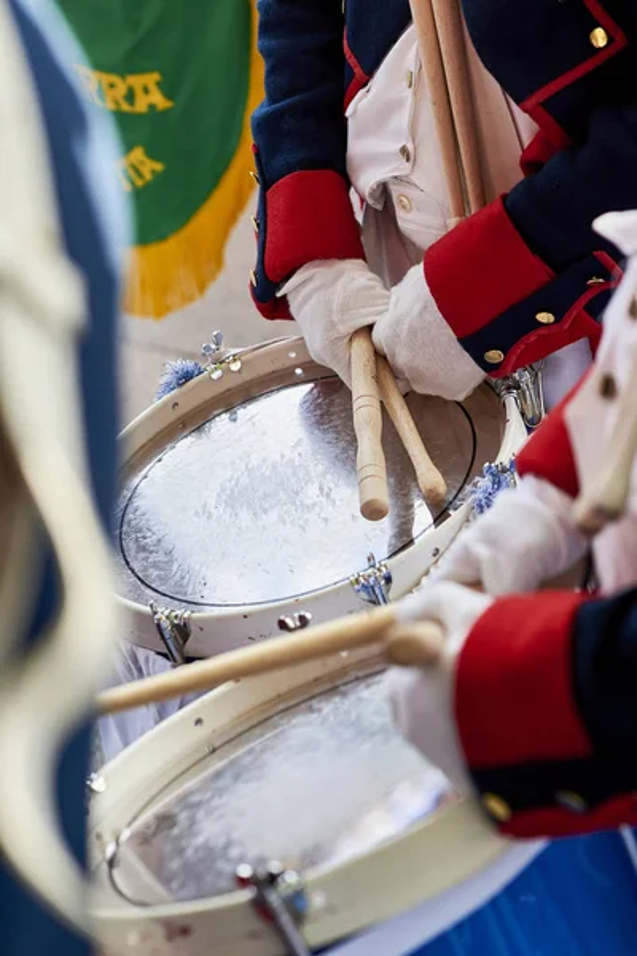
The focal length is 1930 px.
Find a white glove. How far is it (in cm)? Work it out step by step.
Location: (435, 679)
Edges: (432, 762), (441, 583)
Apparent size = √((441 - 432)² + (762 - 583)²) = 179 px
True size ≈ 11.9 cm
Distance = focal length · true size / apparent size = 1930 · 11.9 / 179 = 128.3 cm
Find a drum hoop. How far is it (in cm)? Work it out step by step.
Location: (341, 880)
Edges: (102, 781), (507, 880)
Apparent size = √((507 - 102)² + (880 - 781)²) = 417 px
True size ≈ 28.4 cm
Distance = focal length · true size / apparent size = 1930 · 28.4 / 417 = 131.4 cm
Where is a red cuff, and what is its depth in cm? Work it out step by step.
Location: (519, 684)
Edges: (508, 765), (532, 595)
Apparent size = √((532 - 508)² + (765 - 595)²) = 172 px
True size ≈ 11.1 cm
Distance = focal length · true size / apparent size = 1930 · 11.1 / 172 = 124.6 cm
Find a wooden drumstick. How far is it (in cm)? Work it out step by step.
Location: (282, 657)
Edges: (97, 698), (438, 625)
Apparent size = √((438 - 97)² + (698 - 625)²) = 349 px
True size ≈ 24.1 cm
Distance = focal length · true size / apparent size = 1930 · 24.1 / 349 = 133.3 cm
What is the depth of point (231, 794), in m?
1.526
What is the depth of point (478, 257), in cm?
189.0
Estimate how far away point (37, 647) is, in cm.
97.4
